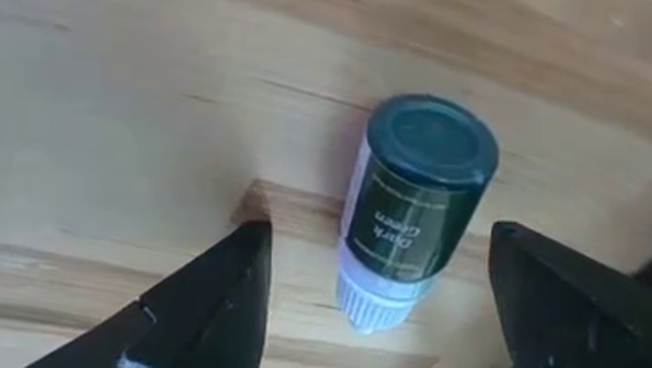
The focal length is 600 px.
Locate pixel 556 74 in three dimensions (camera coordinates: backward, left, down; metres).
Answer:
(-0.090, -0.035, -0.016)

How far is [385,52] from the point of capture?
3.24 inches

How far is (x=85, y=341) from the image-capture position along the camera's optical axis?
0.07 metres

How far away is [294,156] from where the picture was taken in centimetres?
9.4

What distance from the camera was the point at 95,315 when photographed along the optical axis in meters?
0.12

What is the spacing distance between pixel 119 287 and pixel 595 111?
8.7cm

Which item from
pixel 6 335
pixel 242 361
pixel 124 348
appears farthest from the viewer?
pixel 6 335

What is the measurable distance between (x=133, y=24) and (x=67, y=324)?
0.220ft

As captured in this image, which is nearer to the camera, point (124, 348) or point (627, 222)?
point (124, 348)

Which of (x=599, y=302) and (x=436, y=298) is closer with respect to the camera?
(x=599, y=302)

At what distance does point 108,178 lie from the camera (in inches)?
3.57

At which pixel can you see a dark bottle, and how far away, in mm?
(407,208), 82 mm

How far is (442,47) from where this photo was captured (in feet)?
0.27

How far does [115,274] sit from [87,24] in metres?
0.05

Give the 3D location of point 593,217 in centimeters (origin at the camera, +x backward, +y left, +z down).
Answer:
(-11.7, -5.2, 0.6)

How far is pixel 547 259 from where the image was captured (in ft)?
0.29

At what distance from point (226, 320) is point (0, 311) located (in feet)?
0.18

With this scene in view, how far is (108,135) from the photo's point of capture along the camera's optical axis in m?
0.09
